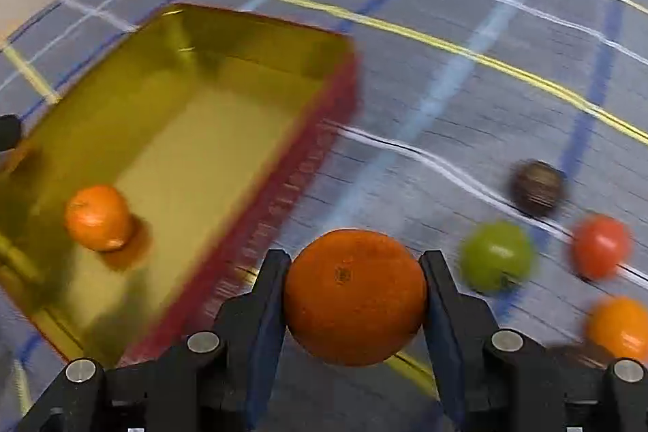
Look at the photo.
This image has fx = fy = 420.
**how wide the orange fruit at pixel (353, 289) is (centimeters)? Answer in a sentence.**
Side to side, the width of the orange fruit at pixel (353, 289) is about 4 cm.

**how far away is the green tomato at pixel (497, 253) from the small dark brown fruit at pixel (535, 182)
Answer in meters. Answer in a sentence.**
The small dark brown fruit at pixel (535, 182) and the green tomato at pixel (497, 253) sit about 0.06 m from each other.

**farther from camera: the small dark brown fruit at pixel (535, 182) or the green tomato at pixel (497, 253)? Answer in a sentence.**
Out of the small dark brown fruit at pixel (535, 182) and the green tomato at pixel (497, 253), the one further from the camera is the small dark brown fruit.

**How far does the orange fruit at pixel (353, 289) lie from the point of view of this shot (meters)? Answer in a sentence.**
In this image, the depth of the orange fruit at pixel (353, 289) is roughly 0.10 m.

